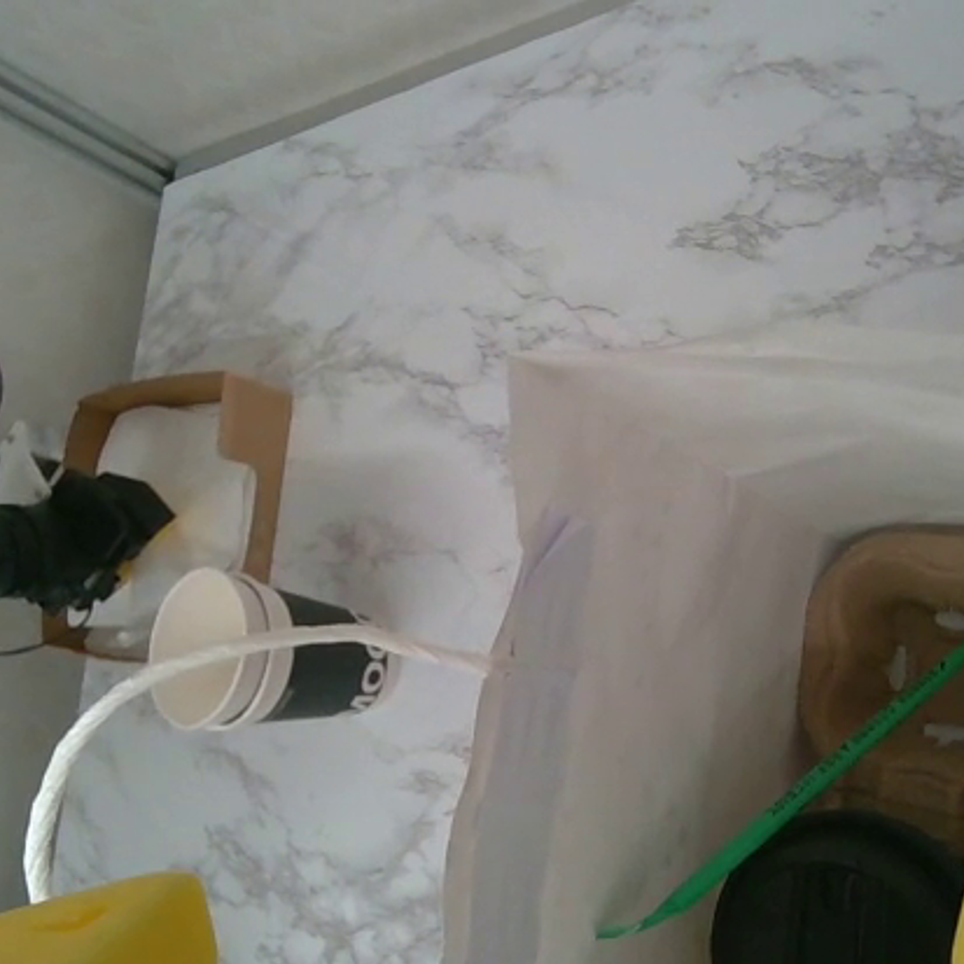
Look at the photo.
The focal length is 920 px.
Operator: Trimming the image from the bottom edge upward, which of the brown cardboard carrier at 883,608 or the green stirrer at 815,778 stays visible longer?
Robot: the brown cardboard carrier
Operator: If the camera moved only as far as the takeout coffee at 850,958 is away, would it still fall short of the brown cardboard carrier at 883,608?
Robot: yes
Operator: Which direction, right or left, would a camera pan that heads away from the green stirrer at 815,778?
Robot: left
